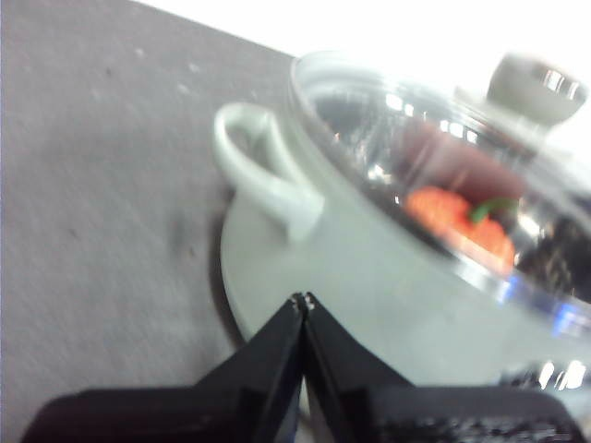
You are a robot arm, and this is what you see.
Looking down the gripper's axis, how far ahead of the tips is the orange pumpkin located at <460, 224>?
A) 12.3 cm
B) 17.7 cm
B
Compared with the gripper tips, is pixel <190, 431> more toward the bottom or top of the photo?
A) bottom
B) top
A
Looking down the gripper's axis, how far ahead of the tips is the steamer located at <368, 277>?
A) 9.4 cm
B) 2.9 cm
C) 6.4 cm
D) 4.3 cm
D
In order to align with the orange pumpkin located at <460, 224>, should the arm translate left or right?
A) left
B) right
B
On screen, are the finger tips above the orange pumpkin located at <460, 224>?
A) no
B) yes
A
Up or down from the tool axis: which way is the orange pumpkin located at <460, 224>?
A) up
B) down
B
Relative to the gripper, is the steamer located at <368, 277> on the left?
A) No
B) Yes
A
